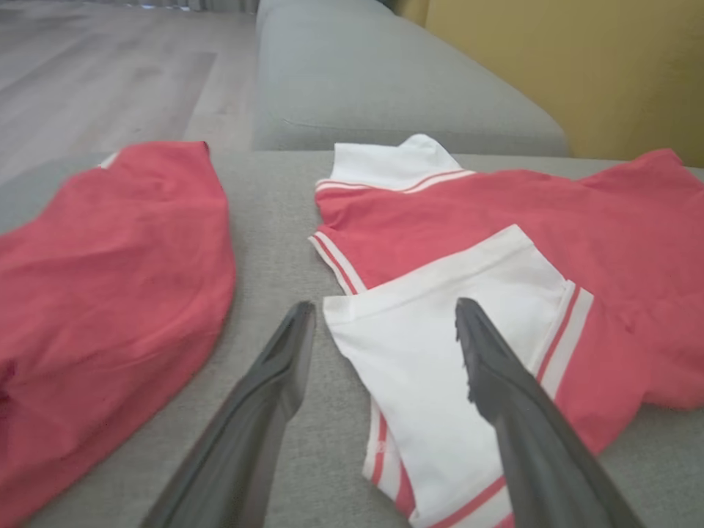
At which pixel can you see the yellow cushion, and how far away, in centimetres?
(609, 65), 59.3 cm

